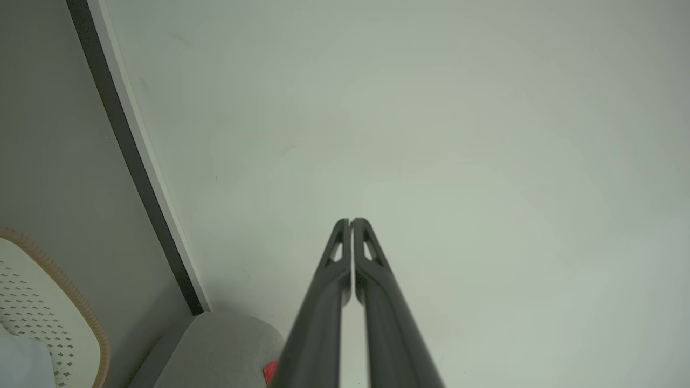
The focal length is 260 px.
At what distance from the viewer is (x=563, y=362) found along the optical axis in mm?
940

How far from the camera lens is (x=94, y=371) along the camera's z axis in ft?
1.187

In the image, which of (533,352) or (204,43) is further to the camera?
(533,352)

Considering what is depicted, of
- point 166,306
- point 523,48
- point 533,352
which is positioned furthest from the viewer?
point 533,352

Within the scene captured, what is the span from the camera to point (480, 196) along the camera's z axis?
617 millimetres

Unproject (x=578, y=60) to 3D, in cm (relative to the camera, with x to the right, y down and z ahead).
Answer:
(43.7, -27.1, 46.9)

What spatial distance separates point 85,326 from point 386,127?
1.946ft

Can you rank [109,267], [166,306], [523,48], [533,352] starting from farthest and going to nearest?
[533,352], [166,306], [109,267], [523,48]

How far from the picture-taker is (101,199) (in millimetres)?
527

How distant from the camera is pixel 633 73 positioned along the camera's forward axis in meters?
0.472

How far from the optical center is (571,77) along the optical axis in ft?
1.589

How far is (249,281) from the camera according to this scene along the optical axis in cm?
76.7

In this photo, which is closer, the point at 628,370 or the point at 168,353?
the point at 168,353

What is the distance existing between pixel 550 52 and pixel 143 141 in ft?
2.718

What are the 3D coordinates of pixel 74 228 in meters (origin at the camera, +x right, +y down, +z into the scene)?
(-0.506, 0.043, 0.470)

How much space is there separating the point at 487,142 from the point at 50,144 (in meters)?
0.818

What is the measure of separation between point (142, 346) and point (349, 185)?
65.1 centimetres

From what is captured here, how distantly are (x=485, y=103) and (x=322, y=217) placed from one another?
0.432m

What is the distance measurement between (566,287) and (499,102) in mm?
614

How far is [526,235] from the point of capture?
667 millimetres

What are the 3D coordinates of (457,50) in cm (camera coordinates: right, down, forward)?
(20.4, -28.1, 47.0)

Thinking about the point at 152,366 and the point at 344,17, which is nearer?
the point at 344,17

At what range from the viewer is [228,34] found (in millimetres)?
462
